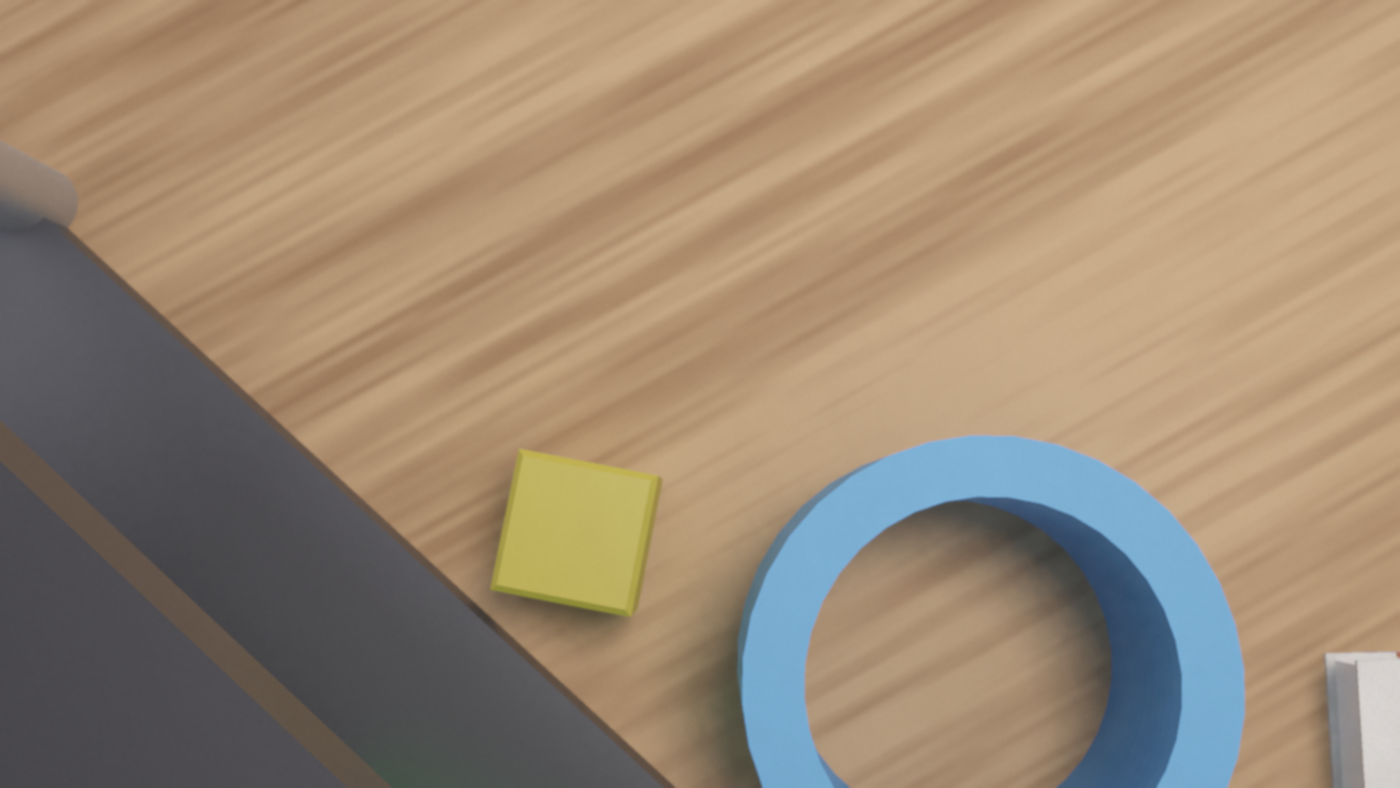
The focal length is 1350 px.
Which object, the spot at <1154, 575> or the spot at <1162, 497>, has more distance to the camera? the spot at <1162, 497>
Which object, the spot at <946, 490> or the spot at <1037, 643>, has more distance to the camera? the spot at <1037, 643>
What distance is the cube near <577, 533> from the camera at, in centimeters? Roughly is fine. approximately 29 centimeters
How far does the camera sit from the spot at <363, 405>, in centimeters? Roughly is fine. approximately 33 centimeters
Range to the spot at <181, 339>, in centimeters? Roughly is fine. approximately 32 centimeters
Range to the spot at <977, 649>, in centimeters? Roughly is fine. approximately 32 centimeters
